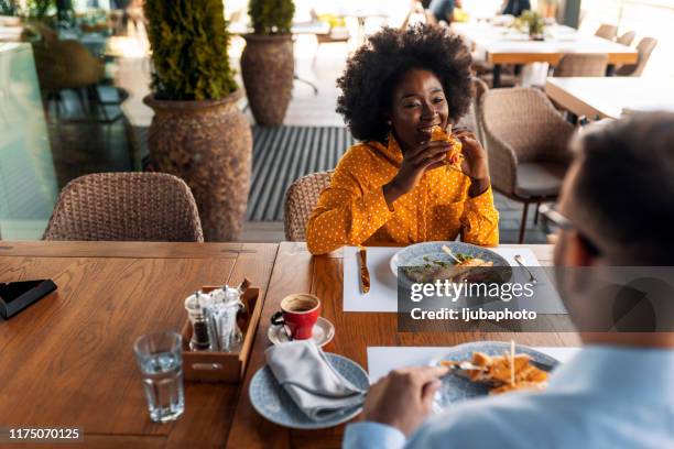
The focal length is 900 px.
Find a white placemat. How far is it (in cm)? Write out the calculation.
Position in the image: (389, 282)
Opposite edges: (345, 280), (552, 286)
Apparent size = sqrt((552 - 345)^2 + (286 - 280)^2) = 207 px
True size ≈ 44.2 cm
Distance = focal length * true size / apparent size = 900 * 44.2 / 207 = 192.2 cm
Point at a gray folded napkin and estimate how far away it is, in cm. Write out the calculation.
Position in the image: (312, 380)
Opposite edges: (271, 347), (347, 408)
Apparent size = sqrt((347 - 271)^2 + (408 - 347)^2) = 97 px
True size ≈ 16.9 cm
Distance = focal length * true size / apparent size = 900 * 16.9 / 97 = 156.8 cm
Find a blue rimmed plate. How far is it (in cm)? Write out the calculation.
Position in the image: (477, 389)
Opposite edges: (435, 393), (540, 351)
Apparent size = sqrt((540 - 435)^2 + (393 - 351)^2) = 113 px
True size ≈ 19.6 cm
Distance = focal length * true size / apparent size = 900 * 19.6 / 113 = 156.1 cm
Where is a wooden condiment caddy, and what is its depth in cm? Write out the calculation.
Position in the image: (224, 359)
Opposite edges: (197, 381), (259, 288)
Apparent size = sqrt((259 - 197)^2 + (381 - 288)^2) = 112 px
True size ≈ 19.8 cm
Distance = focal length * true size / apparent size = 900 * 19.8 / 112 = 159.1 cm
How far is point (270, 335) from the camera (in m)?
1.725
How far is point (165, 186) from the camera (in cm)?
243.8
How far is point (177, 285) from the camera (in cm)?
195.4
